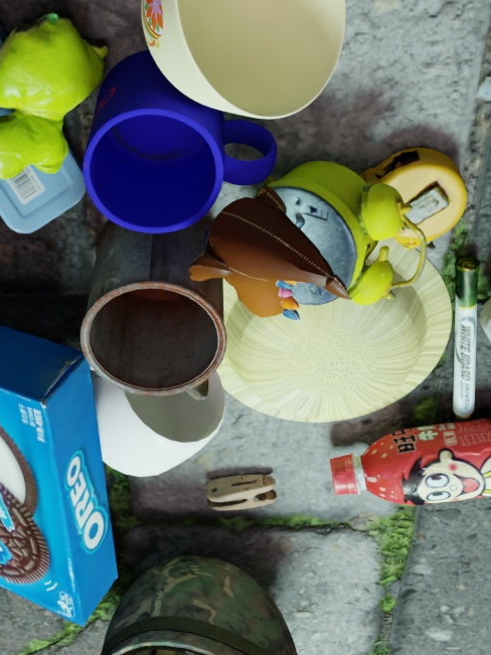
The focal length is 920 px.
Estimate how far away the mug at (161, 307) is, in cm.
61.2
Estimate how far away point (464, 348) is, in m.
0.668
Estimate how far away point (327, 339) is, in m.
0.652
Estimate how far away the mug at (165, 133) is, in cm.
54.9
